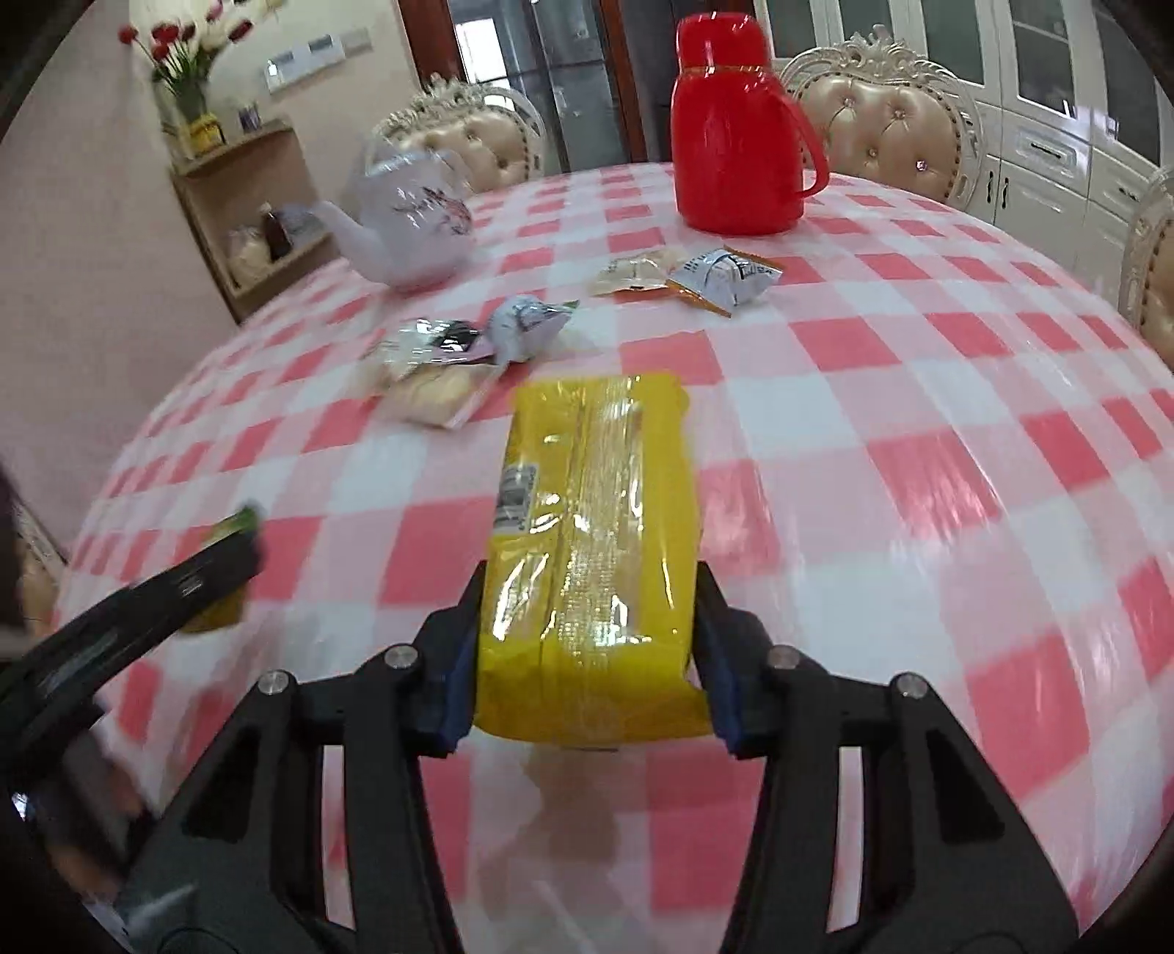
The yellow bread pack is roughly 5 cm across.
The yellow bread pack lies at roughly 10 cm from the camera.
